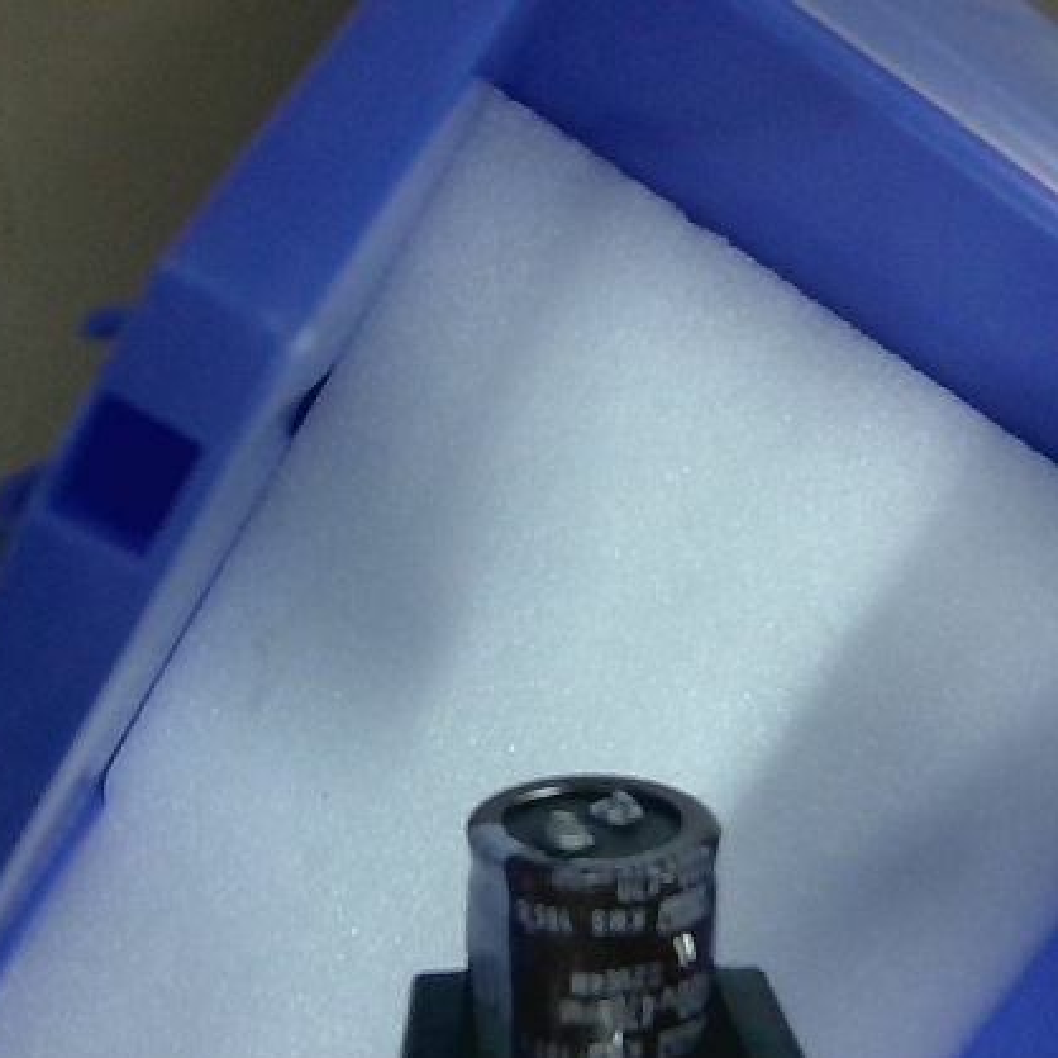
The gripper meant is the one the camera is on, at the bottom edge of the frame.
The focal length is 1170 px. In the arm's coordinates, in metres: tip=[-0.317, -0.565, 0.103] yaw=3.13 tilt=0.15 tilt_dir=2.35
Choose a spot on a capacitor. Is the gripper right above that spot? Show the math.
Capacitor: pixel (591, 866)
Where the gripper would land: (510, 797)
Offset right in the image ~ -0.004 m
Offset up in the image ~ 0.038 m, ignoring height (the point only appears below the landing spot because of the viewpoint)
Image right, in the arm's axes = (cos(yaw), sin(yaw)) = (cos(3.13), sin(3.13)) = (-1.000, 0.012)
Image up, in the arm's axes = (-sin(yaw), cos(yaw)) = (-0.012, -1.000)
Move = offset right * image right + offset up * image up = -0.004 * (-1.000, 0.012) + 0.038 * (-0.012, -1.000) = (0.004, -0.038) m
Target = tip + move = (-0.317, -0.565) + (0.004, -0.038) = (-0.313, -0.603) m
Distance to move = sqrt(0.004**2 + (-0.038)**2) = 0.038 m
Lined up (within 0.02 m)? 0.038 >= 0.02, so no
